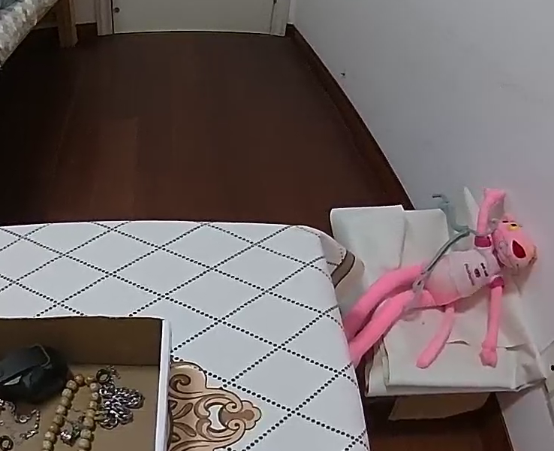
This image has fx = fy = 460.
1. Report the depth value at the surface at (151, 69). Reply in plain English.
The surface at (151, 69) appears at a camera distance of 1.81 metres.
2. Tell me how far into the scene the surface at (391, 328) sits, measured from the camera. Reply in plain English.
The distance from the camera to the surface at (391, 328) is 0.78 metres.
3. the depth at the surface at (152, 156)? Reply in plain English.
Looking through the camera, the surface at (152, 156) is about 1.35 metres away.
4. Is the surface at (426, 314) more remote from the camera than the surface at (327, 164)?
no
5. Determine whether the surface at (87, 228) is positioned farther from the camera than the surface at (176, 76).
no
6. Checking: how far is the surface at (176, 76) from the surface at (327, 164)? Reply in plain English.
The surface at (327, 164) lies at a distance from the surface at (176, 76) of about 0.75 metres.
